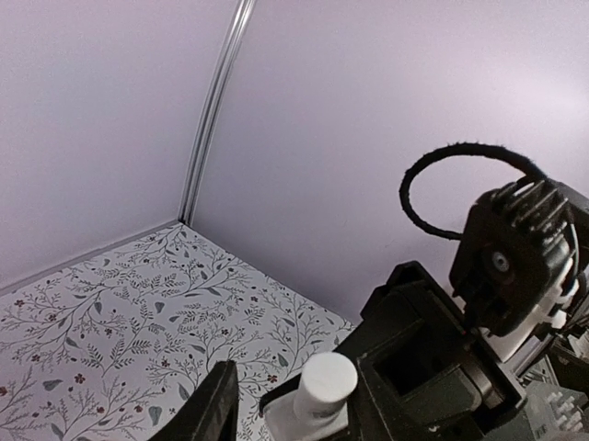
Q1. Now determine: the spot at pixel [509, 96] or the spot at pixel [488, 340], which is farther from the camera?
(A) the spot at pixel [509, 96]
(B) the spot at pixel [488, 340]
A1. (A) the spot at pixel [509, 96]

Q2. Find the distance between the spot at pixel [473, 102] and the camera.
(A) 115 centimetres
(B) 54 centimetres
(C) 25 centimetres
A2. (B) 54 centimetres

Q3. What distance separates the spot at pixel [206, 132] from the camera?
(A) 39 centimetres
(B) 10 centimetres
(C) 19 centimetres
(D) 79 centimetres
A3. (D) 79 centimetres

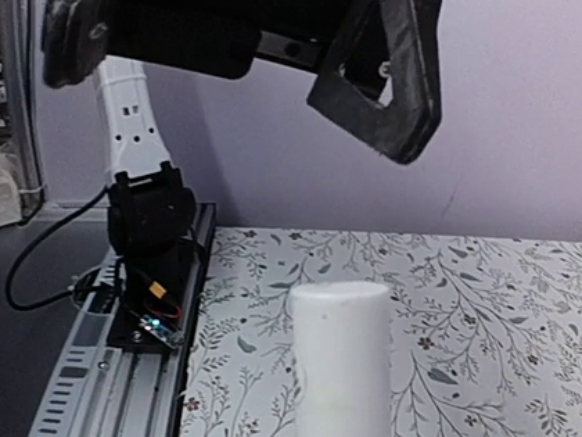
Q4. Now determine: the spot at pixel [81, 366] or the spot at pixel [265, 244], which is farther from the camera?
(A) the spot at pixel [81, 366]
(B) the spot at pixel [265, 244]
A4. (B) the spot at pixel [265, 244]

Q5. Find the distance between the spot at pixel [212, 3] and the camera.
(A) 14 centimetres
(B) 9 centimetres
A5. (A) 14 centimetres

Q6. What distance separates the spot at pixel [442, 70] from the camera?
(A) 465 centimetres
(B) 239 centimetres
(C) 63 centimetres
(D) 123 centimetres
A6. (C) 63 centimetres

